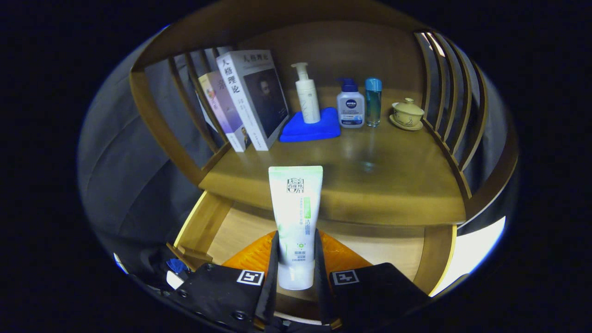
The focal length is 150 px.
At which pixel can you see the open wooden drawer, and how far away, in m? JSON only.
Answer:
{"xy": [203, 226], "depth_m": 0.276}

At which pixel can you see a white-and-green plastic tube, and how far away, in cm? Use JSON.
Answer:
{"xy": [296, 222], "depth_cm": 11.6}

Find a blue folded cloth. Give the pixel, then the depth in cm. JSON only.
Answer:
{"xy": [310, 128], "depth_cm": 32.6}

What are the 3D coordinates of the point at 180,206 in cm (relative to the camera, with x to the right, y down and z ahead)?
(-64.3, 20.7, 61.3)

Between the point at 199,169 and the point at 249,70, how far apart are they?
0.270 meters

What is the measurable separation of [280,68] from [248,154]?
11.67 inches

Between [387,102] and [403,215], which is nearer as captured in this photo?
[403,215]

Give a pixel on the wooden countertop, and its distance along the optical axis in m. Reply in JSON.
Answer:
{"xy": [370, 181], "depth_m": 0.219}

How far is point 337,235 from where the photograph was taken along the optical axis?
266mm

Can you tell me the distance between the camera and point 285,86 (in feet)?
1.233

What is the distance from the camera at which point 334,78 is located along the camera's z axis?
1.076 feet

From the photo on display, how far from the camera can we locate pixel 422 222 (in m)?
0.146

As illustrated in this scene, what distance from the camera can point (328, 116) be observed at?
36.2cm

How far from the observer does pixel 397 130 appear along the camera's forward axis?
299 millimetres

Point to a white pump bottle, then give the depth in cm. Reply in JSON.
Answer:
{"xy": [306, 94], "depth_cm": 29.6}

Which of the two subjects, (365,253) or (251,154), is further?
(251,154)

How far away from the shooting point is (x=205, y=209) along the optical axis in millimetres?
285

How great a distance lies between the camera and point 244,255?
0.086 m

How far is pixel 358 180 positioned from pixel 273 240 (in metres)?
0.168

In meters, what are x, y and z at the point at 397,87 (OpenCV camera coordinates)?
(0.266, -0.265, 0.278)

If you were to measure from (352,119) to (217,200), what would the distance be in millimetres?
384
